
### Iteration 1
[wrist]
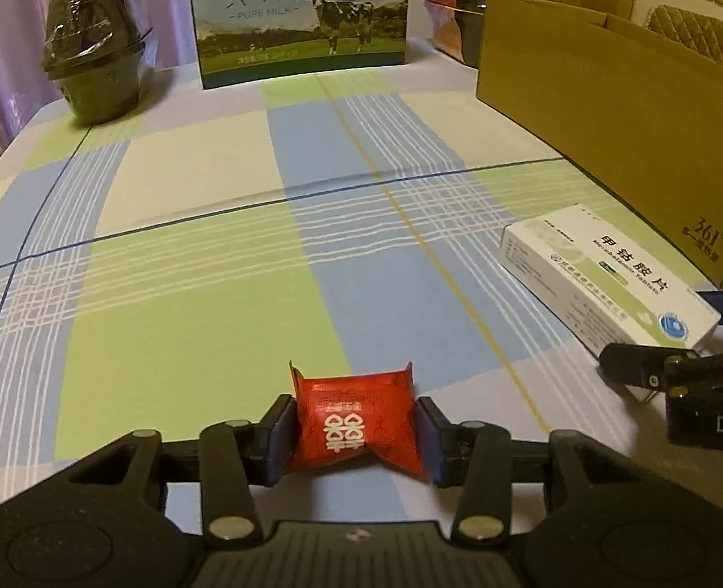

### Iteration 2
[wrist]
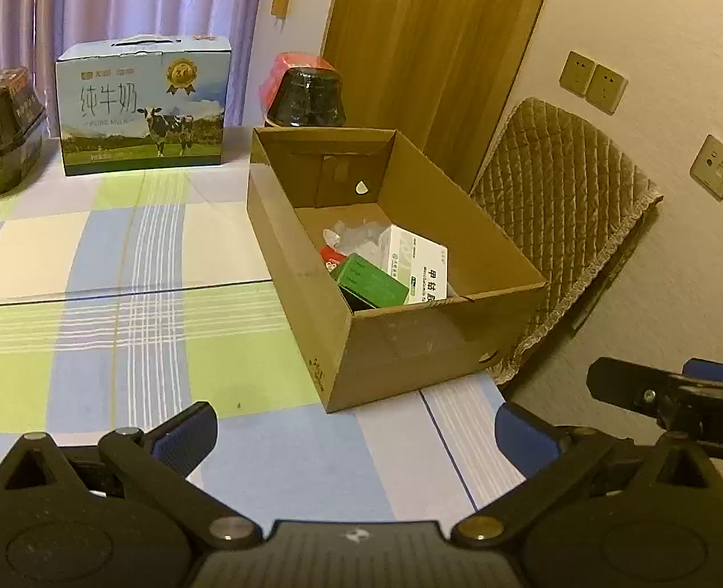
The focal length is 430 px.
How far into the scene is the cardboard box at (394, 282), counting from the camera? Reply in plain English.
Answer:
It's roughly 33.7 centimetres from the lens.
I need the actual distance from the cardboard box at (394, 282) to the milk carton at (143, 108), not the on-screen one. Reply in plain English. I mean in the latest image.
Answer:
~49.0 centimetres
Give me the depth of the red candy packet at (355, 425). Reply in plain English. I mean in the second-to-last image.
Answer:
Looks like 13.8 centimetres.
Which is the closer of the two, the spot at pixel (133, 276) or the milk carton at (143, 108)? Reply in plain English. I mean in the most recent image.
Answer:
Going with the spot at pixel (133, 276).
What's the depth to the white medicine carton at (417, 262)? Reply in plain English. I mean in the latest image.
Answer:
I'd estimate 42.5 centimetres.
